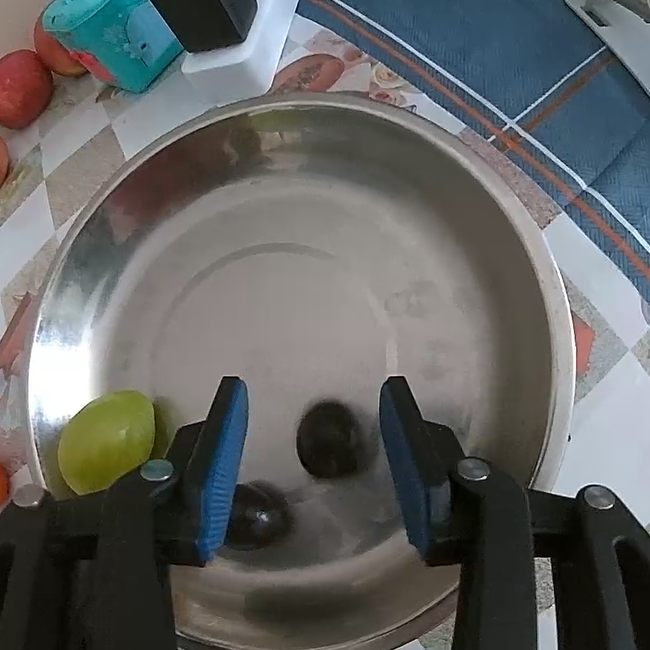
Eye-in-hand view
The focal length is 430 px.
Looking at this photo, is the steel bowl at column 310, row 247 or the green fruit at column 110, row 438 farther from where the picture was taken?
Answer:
the steel bowl
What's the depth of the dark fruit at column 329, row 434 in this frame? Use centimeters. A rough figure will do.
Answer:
16 cm
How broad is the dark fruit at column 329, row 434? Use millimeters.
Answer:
26 mm
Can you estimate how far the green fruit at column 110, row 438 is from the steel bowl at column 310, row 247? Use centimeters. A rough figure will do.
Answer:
12 cm
